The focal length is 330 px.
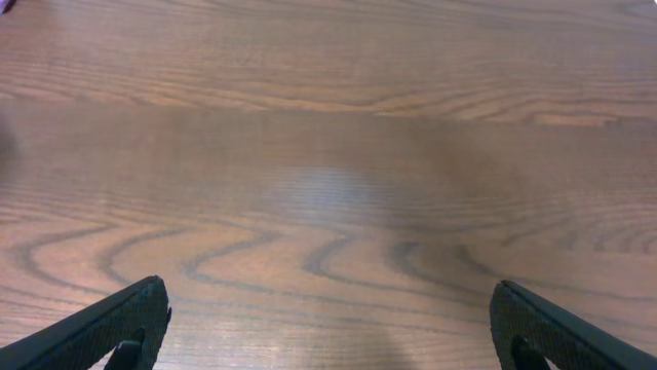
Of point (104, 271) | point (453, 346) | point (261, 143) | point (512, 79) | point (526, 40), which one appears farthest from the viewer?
point (526, 40)

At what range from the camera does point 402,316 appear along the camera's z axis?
350 mm

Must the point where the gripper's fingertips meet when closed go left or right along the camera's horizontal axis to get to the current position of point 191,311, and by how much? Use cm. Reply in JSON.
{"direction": "left", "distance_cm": 14.1}

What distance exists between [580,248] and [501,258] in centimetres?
9.6

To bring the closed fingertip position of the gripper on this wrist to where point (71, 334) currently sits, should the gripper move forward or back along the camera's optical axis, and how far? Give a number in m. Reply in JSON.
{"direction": "back", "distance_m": 0.030}

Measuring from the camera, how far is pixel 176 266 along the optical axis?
1.218 feet

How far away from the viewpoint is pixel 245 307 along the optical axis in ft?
1.158

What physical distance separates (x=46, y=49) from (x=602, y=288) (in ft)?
2.714

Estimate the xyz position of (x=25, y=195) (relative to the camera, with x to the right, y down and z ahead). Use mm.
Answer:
(-372, 15, 409)

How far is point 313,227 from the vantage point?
39.2cm

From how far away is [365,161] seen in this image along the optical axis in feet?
1.417

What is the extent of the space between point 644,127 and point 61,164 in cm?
78.8

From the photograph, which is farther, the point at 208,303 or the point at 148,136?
the point at 148,136

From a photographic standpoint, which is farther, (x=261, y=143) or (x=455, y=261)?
(x=261, y=143)

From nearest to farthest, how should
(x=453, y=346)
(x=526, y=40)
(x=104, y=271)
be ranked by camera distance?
1. (x=453, y=346)
2. (x=104, y=271)
3. (x=526, y=40)

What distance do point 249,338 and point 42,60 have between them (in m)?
0.529

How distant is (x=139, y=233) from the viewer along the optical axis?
1.273 ft

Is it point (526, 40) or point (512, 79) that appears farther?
point (526, 40)

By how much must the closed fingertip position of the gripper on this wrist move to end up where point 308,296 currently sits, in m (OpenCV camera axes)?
(-0.018, 0.087, 0.264)

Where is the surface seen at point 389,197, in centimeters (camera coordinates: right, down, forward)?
(7.9, 1.8, 41.0)

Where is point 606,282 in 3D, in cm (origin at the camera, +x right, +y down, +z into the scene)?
(31.2, 11.0, 36.6)

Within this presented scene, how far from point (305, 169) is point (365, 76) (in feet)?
0.589

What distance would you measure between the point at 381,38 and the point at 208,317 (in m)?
0.467

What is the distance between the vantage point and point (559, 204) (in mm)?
407

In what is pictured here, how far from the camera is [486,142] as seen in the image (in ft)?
1.465

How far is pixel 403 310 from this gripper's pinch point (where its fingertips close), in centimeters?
28.9

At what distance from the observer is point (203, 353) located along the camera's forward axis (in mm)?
334
